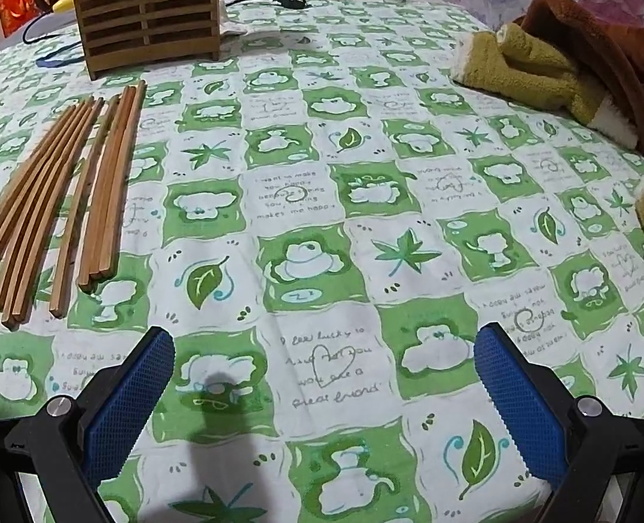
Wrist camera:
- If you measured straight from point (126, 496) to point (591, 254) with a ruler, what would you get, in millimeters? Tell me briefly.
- A string stretched from point (126, 496) to point (591, 254) would measure 251mm.
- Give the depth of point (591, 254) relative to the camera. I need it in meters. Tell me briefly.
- The estimated depth of point (591, 254) from the camera is 0.172m.
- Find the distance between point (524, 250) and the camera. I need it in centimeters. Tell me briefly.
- The distance from the camera to point (524, 250) is 17.3cm.
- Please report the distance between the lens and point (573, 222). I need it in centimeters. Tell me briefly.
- Point (573, 222) sits 18.9cm from the camera.
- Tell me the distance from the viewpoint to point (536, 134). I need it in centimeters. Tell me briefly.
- From the viewpoint of this photo, point (536, 134) is 25.2cm away.
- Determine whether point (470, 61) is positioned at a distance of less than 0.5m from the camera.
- yes
